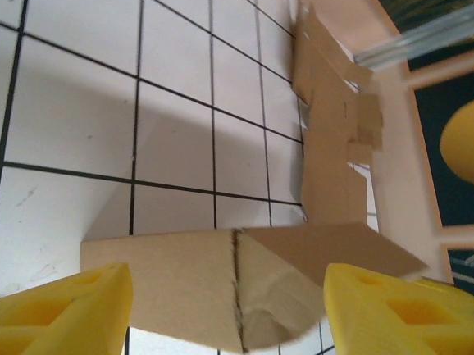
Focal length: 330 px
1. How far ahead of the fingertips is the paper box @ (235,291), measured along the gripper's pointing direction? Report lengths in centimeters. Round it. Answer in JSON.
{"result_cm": 3}
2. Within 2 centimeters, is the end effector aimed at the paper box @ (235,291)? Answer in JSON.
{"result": false}
